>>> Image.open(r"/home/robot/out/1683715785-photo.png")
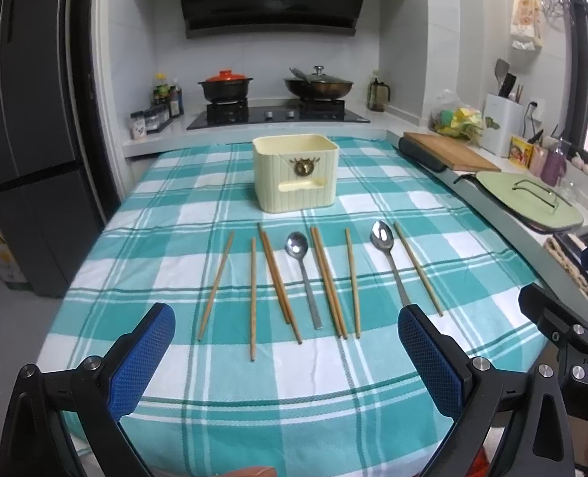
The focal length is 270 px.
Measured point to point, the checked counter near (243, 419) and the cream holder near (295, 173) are 16 inches apart.
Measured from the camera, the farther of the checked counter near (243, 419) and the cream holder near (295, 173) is the cream holder.
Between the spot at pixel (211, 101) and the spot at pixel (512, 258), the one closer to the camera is the spot at pixel (512, 258).
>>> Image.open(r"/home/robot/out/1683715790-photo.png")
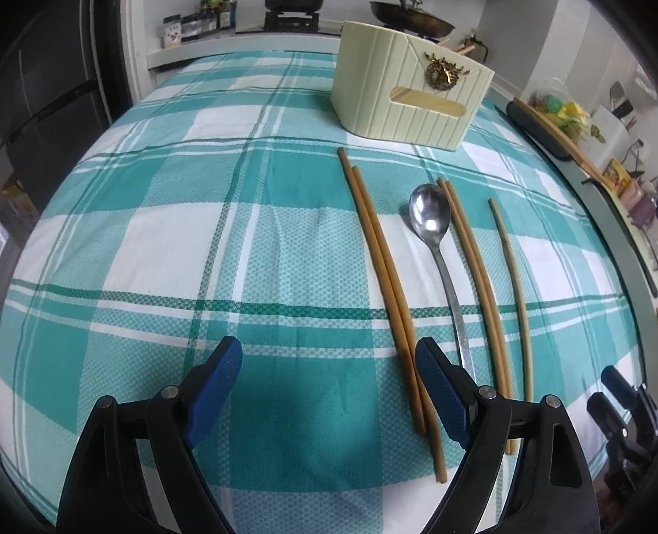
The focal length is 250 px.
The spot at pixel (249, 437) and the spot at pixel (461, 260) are 7 inches apart.
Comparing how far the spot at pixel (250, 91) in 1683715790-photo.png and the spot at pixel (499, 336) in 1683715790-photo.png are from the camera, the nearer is the spot at pixel (499, 336) in 1683715790-photo.png.
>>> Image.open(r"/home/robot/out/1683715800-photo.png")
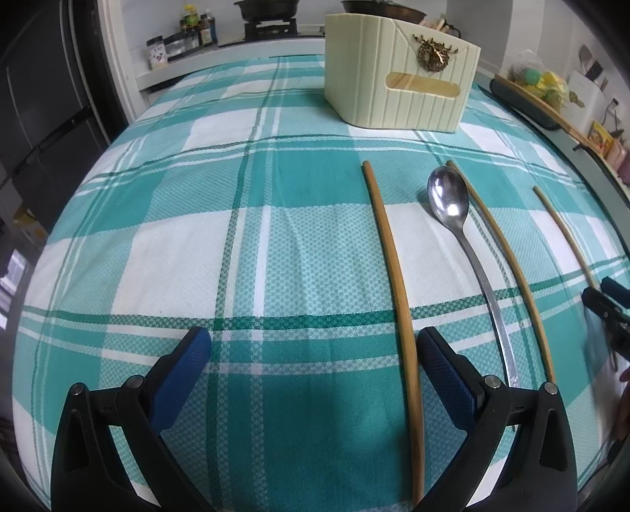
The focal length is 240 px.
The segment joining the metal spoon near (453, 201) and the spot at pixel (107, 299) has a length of 9 inches.
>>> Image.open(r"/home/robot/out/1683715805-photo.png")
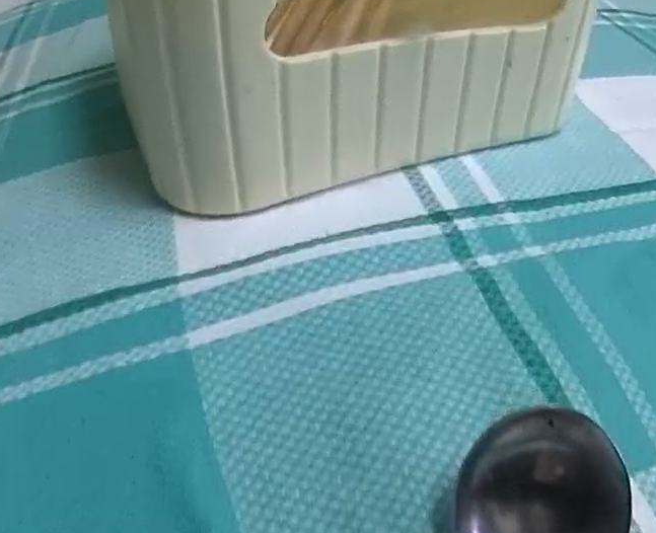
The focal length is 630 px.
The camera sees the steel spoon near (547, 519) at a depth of 4 inches.
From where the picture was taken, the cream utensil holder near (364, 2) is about 6 inches away.
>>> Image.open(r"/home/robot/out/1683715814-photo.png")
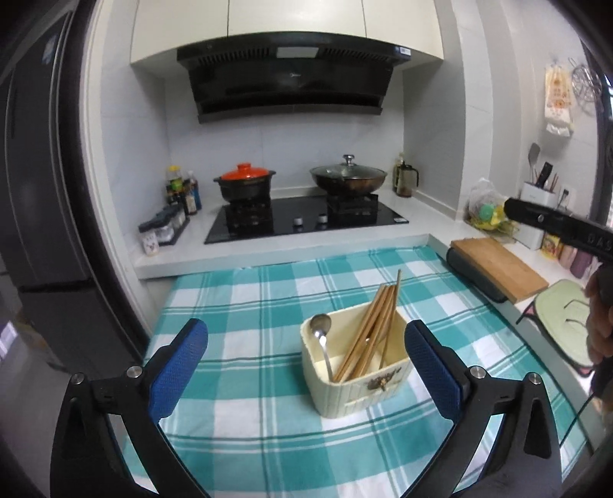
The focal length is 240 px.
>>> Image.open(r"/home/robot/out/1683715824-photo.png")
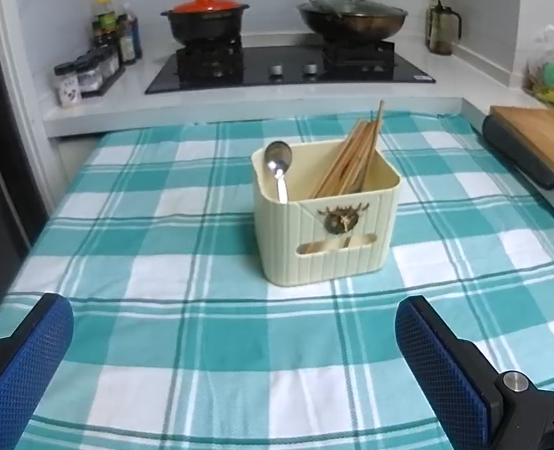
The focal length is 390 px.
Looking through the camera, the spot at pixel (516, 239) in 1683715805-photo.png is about 7 inches away.
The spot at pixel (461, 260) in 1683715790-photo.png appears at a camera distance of 7 inches.
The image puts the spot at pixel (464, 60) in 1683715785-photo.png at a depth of 32 inches.
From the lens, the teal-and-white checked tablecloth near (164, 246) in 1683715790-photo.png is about 6 inches away.
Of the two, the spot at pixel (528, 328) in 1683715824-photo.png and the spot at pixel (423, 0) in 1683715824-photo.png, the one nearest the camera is the spot at pixel (528, 328) in 1683715824-photo.png.
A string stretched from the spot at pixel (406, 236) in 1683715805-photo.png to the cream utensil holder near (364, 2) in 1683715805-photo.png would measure 3 inches.
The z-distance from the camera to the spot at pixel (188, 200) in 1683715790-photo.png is 6 inches.
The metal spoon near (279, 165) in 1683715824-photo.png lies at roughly 19 inches from the camera.
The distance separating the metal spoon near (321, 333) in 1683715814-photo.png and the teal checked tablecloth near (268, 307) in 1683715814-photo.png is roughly 9 inches.
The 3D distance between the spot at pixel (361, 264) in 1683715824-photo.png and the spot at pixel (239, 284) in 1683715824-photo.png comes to 6 inches.
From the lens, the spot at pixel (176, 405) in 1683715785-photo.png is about 9 inches away.
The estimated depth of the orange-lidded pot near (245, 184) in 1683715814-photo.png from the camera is 32 inches.
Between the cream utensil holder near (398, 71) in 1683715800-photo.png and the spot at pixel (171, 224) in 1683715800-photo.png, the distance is 9 inches.
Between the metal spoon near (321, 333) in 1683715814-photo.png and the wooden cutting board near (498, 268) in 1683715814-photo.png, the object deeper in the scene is the wooden cutting board.
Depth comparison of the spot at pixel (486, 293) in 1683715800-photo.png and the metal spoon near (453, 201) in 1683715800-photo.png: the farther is the metal spoon near (453, 201) in 1683715800-photo.png.
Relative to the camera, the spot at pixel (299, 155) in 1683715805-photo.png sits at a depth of 7 inches.
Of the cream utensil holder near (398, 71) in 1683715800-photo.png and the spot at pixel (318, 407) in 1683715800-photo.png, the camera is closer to the spot at pixel (318, 407) in 1683715800-photo.png.
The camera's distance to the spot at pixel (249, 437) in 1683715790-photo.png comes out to 4 inches.
